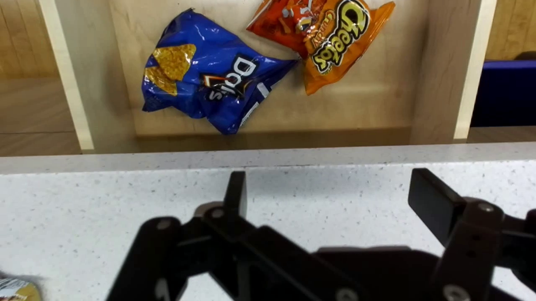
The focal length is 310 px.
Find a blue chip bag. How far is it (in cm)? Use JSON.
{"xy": [209, 77], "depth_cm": 29.4}
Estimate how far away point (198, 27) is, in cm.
30.3
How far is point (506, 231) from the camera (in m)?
0.106
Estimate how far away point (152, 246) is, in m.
0.094
